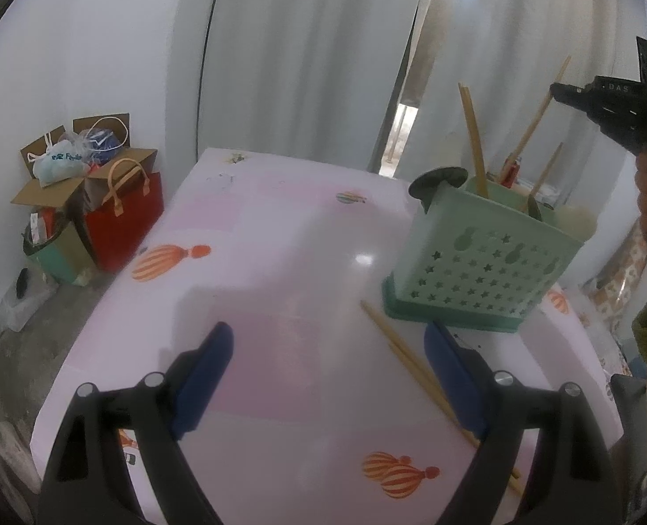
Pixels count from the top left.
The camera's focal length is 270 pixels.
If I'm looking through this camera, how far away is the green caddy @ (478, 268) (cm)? 21.3 centimeters
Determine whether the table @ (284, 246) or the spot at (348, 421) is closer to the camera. the spot at (348, 421)
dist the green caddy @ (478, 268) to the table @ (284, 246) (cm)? 21.3 centimeters
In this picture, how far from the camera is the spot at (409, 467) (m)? 0.157 meters
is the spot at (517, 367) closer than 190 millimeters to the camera no
